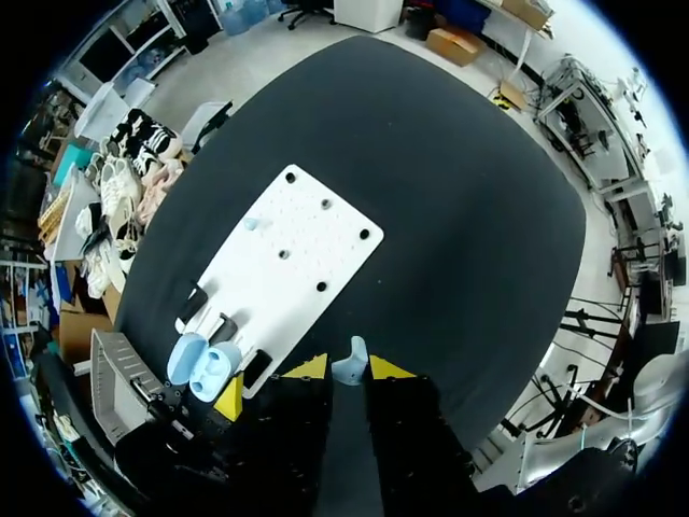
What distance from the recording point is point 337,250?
0.27 meters

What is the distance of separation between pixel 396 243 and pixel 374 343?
129 millimetres

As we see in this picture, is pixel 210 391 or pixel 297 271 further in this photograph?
pixel 297 271

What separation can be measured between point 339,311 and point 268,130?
289 mm

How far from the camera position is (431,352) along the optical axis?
0.28m

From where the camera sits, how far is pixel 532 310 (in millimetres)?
284

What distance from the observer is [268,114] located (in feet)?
0.94

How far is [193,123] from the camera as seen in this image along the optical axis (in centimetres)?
103.2

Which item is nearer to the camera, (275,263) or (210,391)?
(210,391)

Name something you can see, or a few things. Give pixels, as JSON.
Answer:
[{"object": "tiny earbud", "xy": [351, 358]}]

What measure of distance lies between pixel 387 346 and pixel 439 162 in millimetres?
271

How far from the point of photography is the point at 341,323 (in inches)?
10.89

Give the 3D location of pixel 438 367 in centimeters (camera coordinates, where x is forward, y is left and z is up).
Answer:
(27.8, -12.4, -13.5)

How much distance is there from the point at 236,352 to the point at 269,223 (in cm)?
17.6

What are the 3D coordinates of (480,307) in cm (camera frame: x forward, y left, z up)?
(28.2, -18.7, -5.3)

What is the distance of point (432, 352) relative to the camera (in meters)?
0.28

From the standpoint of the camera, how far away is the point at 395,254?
0.924 feet
